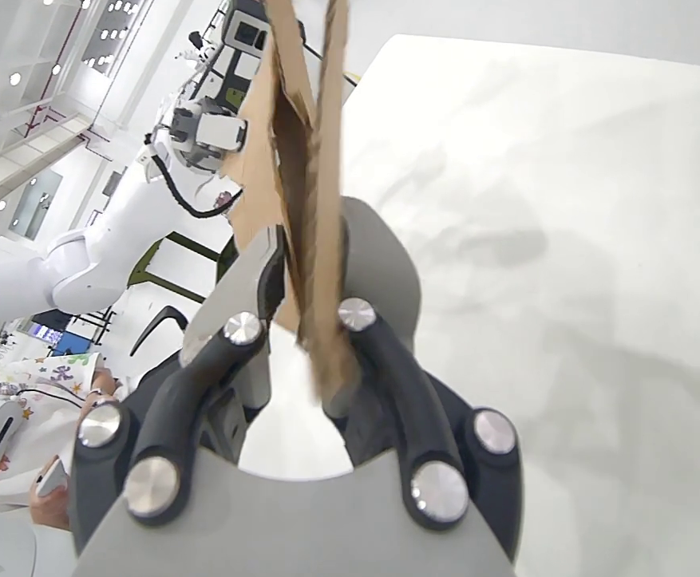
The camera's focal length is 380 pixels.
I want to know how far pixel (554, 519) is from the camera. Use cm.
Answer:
Depth: 20.6 cm.
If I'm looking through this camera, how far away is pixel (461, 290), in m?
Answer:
Maybe 0.304 m.
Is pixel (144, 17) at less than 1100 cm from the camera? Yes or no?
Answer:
Yes
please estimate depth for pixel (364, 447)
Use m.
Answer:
It's roughly 0.088 m from the lens.
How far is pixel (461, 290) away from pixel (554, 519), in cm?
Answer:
Close to 15.0 cm.
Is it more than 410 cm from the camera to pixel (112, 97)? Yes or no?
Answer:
Yes
